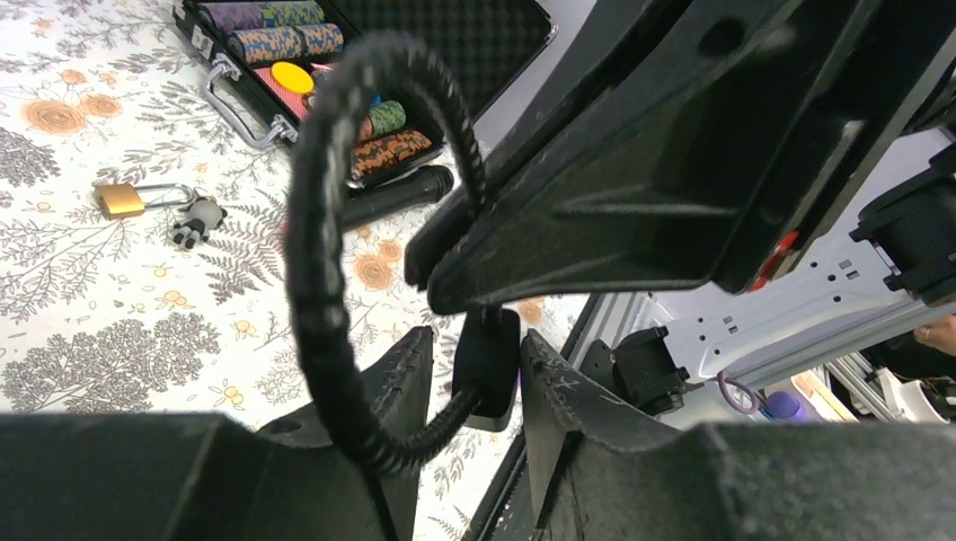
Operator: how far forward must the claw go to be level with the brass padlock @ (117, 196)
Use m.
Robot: Close to 0.232 m.
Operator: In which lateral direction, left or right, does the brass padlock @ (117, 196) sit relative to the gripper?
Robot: Left, judging by the image.
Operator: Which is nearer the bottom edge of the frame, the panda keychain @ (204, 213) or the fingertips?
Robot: The fingertips are nearer the bottom of the frame than the panda keychain @ (204, 213).
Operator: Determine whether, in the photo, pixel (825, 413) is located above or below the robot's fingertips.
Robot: Pixel (825, 413) appears below the robot's fingertips in the photo.
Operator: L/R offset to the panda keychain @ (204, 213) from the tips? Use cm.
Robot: For the panda keychain @ (204, 213): 25.2 cm left.
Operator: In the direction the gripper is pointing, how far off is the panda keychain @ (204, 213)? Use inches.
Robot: Approximately 9.7 in.
